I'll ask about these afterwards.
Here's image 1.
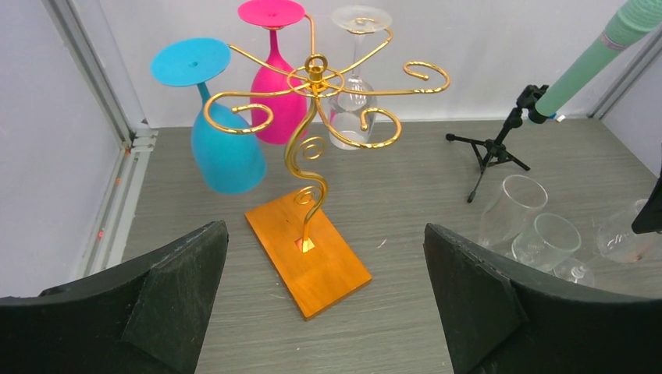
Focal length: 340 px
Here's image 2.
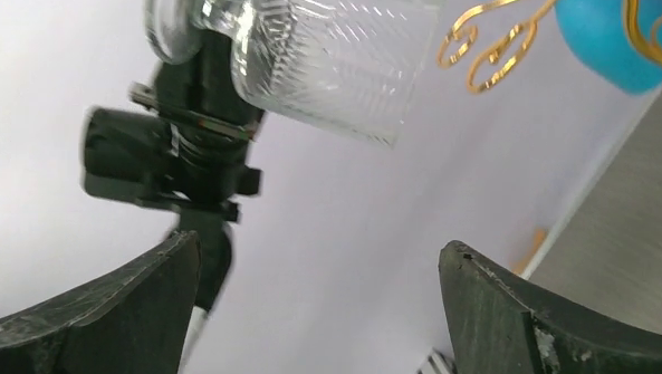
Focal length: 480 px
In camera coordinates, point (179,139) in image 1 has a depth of 718 millimeters.
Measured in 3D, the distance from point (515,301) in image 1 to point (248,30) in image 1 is 667 millimeters.
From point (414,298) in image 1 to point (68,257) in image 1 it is 553 millimeters.
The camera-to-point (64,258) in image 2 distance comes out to 673 millimeters.
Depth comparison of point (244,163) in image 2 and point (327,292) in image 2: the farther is point (327,292) in image 2.
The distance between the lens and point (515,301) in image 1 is 77 millimeters.
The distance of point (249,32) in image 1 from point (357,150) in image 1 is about 318 millimeters.
